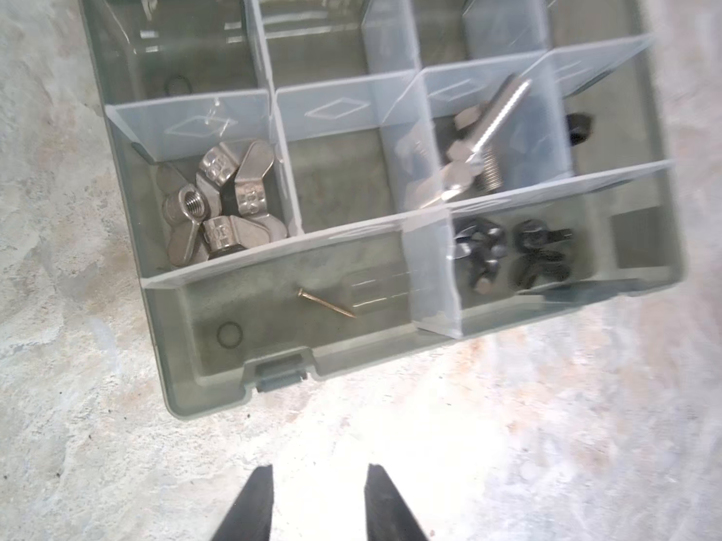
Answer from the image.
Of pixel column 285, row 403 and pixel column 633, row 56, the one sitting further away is pixel column 633, row 56.
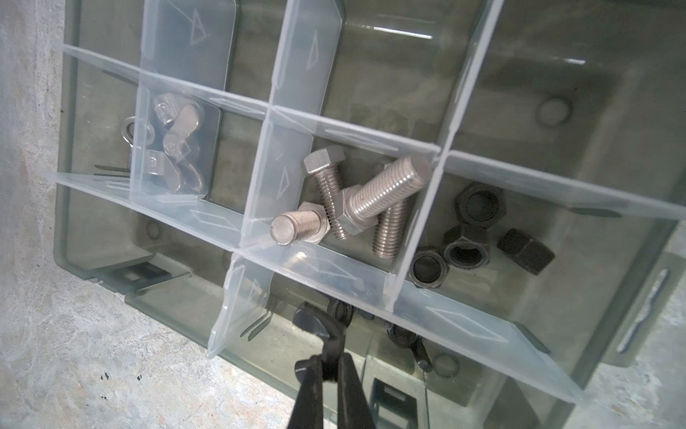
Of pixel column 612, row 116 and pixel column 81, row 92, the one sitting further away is pixel column 81, row 92.
